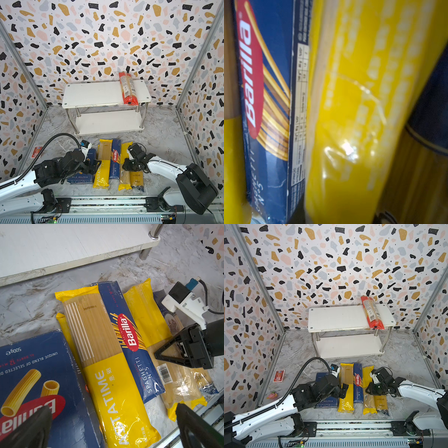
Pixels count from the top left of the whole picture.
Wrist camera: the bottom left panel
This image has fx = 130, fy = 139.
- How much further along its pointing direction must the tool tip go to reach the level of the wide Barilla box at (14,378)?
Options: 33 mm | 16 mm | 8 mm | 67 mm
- 67 mm
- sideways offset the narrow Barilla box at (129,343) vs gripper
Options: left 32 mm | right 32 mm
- right 32 mm
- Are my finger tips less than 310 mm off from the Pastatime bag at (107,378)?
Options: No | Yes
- Yes
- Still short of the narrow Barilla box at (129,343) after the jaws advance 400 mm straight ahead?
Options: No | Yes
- No
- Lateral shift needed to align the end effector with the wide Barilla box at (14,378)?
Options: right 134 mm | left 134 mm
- left 134 mm
